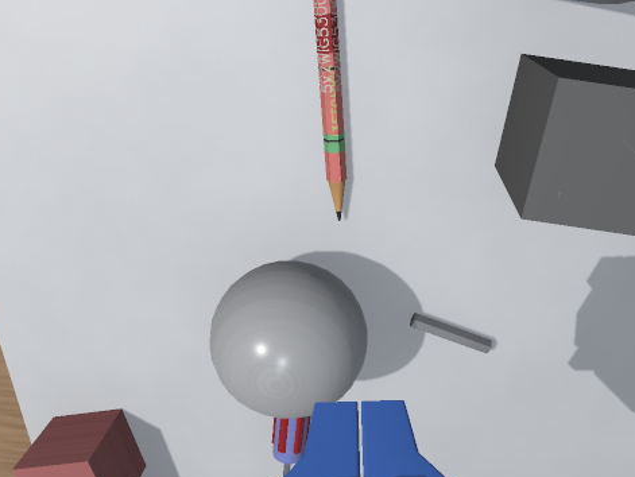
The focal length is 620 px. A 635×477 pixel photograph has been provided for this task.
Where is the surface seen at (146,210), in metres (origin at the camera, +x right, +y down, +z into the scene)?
(-0.077, -0.012, 0.286)

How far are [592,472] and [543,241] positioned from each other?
0.137 metres

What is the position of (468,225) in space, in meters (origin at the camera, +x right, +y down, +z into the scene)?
(0.067, -0.006, 0.270)

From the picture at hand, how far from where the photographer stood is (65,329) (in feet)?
1.040

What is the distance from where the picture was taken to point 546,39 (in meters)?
0.238

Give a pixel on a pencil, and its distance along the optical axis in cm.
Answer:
(329, 69), 24.4 cm

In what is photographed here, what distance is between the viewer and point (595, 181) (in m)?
0.193

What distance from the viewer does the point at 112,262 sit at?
299 millimetres

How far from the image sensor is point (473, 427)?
1.022 ft

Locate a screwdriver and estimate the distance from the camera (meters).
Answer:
(290, 439), 0.306 meters

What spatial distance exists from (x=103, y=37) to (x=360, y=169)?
4.59 inches

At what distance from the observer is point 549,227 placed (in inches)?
10.47

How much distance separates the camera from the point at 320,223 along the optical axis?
27.8cm

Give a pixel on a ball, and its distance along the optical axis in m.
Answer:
[287, 338], 0.231 m

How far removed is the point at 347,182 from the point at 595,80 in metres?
0.111

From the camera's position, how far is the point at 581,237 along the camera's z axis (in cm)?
26.6

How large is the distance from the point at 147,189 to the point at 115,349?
0.296 ft
